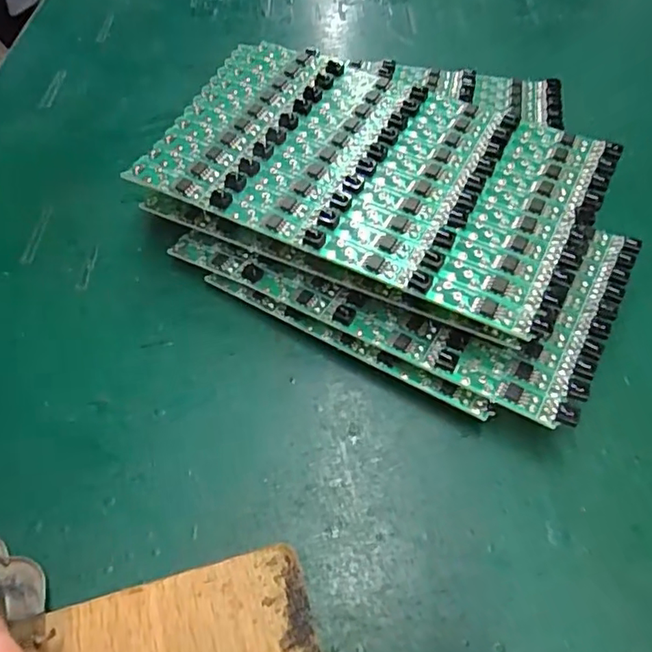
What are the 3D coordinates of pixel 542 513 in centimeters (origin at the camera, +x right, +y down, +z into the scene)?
(5.4, 4.7, 13.8)

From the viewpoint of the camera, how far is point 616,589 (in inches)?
5.00

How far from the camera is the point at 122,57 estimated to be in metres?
0.267

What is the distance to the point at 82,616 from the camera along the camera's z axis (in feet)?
0.389

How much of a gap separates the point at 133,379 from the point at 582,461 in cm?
12.7

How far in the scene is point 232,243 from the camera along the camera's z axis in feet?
0.564

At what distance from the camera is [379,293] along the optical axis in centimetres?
15.6

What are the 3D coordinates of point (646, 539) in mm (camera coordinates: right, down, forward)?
(78, 52, 134)

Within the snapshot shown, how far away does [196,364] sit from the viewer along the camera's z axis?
0.162 m

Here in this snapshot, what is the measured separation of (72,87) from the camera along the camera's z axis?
0.833ft

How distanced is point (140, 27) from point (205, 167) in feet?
0.582

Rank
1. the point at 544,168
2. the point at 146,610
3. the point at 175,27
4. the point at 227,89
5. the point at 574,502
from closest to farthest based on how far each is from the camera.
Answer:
the point at 146,610, the point at 574,502, the point at 544,168, the point at 227,89, the point at 175,27

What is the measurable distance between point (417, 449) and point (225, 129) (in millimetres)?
117

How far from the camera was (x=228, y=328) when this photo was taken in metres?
0.170

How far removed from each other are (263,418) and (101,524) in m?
0.048

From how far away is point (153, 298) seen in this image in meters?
0.178

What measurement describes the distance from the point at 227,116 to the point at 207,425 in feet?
0.333

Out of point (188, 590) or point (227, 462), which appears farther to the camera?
point (227, 462)

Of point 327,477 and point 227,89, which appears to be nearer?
point 327,477

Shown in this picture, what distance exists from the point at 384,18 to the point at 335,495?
0.842ft

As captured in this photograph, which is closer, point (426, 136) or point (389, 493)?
point (389, 493)

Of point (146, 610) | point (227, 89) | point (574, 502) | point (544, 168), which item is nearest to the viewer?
point (146, 610)

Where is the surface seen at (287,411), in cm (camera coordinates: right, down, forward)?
(-1.1, 2.4, 15.4)
